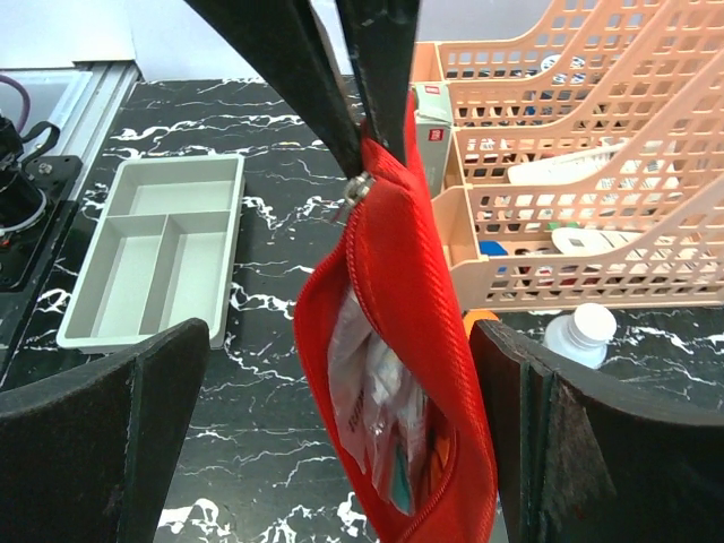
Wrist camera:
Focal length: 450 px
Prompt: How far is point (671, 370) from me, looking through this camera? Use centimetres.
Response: About 39.5 cm.

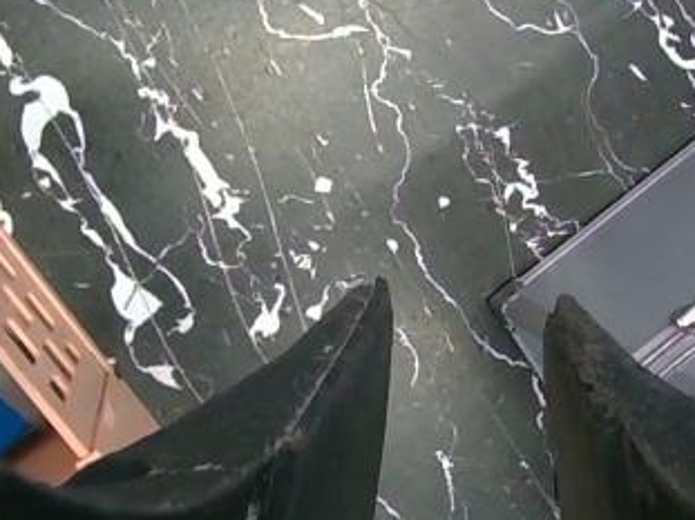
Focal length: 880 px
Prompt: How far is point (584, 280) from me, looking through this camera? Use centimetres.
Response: About 31.9 cm.

